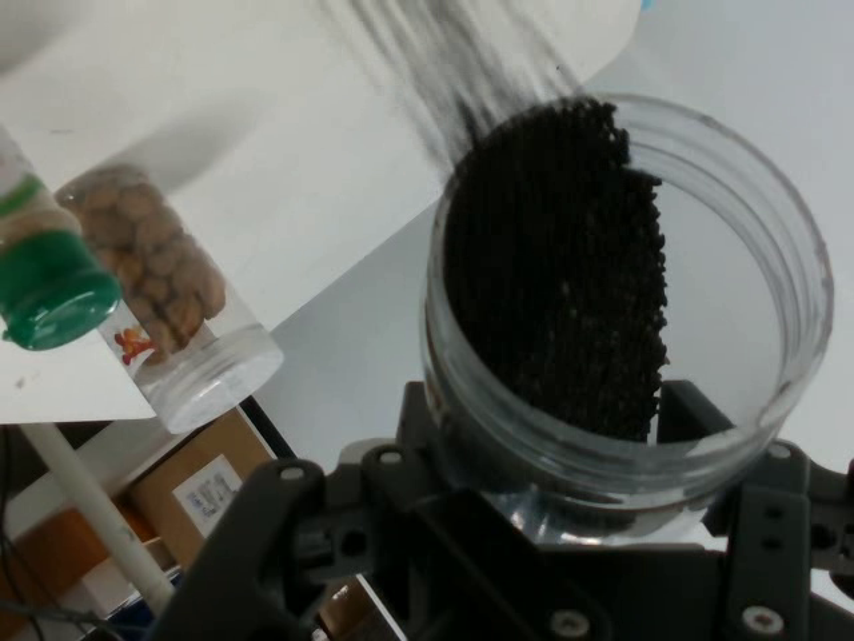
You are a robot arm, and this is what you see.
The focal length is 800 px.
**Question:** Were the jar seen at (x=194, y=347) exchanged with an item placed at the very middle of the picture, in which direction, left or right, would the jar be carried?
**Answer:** right

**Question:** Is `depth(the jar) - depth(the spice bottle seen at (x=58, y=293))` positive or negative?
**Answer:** positive

